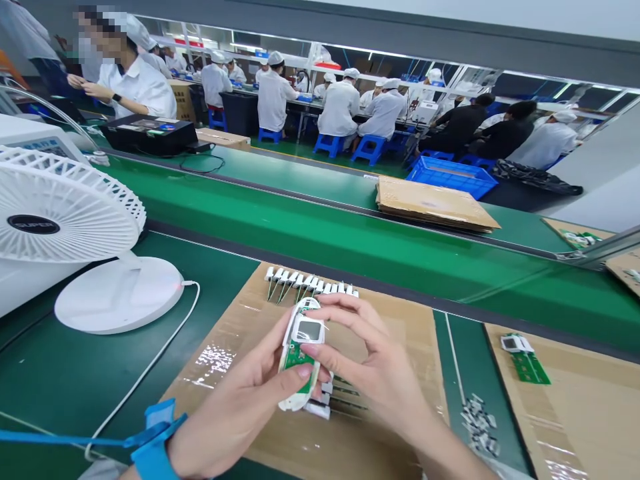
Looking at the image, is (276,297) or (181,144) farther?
(181,144)

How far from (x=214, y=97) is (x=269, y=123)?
1159 millimetres

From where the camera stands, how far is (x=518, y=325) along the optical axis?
44.6 centimetres

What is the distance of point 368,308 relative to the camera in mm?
218

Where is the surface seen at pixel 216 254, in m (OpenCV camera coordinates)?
(-0.227, 0.044, 0.441)

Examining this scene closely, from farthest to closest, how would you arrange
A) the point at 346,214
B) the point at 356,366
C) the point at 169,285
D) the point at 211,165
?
the point at 211,165, the point at 346,214, the point at 169,285, the point at 356,366

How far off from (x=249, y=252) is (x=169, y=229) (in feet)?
0.73

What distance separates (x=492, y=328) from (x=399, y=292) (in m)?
0.18

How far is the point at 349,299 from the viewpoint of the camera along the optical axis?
0.735 feet

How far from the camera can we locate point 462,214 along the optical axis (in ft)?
2.29

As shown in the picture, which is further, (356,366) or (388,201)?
(388,201)

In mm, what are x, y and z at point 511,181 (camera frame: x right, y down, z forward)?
(1472, -597, 1715)

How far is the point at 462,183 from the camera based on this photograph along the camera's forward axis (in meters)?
1.77

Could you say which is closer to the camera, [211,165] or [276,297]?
[276,297]

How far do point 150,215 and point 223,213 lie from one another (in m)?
0.19

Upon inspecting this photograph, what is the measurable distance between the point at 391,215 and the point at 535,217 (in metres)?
0.83

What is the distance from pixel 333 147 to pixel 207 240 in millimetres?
3308

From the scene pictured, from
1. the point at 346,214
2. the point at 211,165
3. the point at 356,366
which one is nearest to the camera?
the point at 356,366

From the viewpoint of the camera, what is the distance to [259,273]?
0.41 meters

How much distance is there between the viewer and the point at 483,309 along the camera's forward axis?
475 mm

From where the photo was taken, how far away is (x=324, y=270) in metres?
0.47

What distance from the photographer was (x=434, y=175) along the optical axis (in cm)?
173.6

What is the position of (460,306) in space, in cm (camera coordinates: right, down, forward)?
(29.3, 18.6, 46.5)
